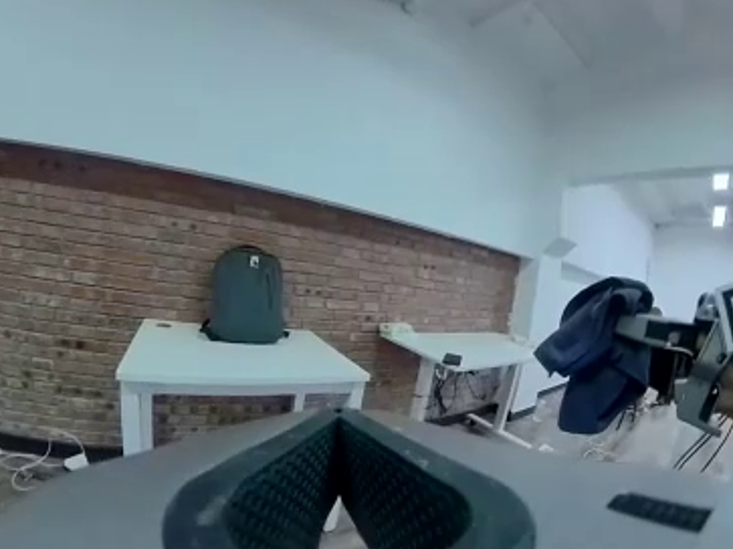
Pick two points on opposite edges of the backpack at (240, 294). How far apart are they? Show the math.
Actual size: about 27.5 cm
Edge pixels: (213, 294), (281, 294)
Apparent size = 281 - 213 = 68 px
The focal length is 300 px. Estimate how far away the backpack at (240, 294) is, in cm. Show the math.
Distance from the camera = focal length * actual size / apparent size = 300 * 27.5 / 68 = 121.3 cm
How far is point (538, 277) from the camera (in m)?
2.20
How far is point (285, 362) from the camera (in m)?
1.04
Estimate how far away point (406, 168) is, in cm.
157.3
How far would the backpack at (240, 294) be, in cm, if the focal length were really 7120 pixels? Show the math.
Distance from the camera = focal length * actual size / apparent size = 7120 * 27.5 / 68 = 2879.4 cm
